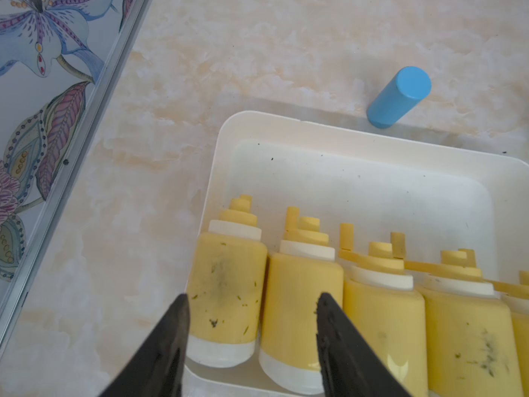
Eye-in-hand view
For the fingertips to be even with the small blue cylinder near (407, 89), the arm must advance 5.9 in.
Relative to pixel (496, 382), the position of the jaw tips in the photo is higher.
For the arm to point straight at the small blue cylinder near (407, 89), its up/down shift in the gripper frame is 1.8 in up.
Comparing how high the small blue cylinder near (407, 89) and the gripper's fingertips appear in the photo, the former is higher.
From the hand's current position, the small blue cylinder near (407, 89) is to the right.
